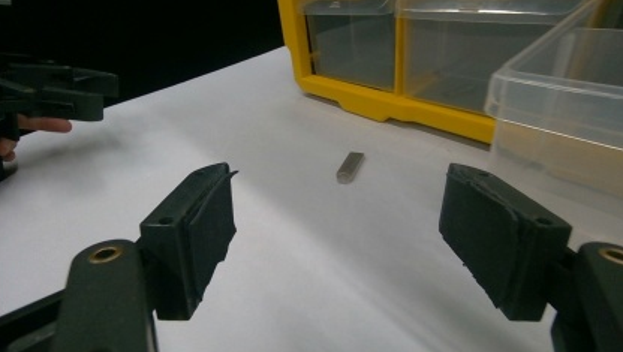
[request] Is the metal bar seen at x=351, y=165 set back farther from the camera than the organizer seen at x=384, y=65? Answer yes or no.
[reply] No.
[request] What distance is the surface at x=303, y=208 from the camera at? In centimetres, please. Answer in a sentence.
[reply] The camera is separated from the surface at x=303, y=208 by 22.1 centimetres.
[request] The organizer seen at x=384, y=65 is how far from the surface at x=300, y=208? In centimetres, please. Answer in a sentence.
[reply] The distance separating the surface at x=300, y=208 and the organizer seen at x=384, y=65 is roughly 15.6 centimetres.
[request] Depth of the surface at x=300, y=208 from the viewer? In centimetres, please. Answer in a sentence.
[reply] The surface at x=300, y=208 is at a depth of 22.2 centimetres.
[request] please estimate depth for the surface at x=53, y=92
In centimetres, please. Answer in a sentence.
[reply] From the viewpoint of this photo, the surface at x=53, y=92 is 25.1 centimetres away.
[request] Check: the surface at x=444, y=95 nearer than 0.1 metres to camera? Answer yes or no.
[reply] No.
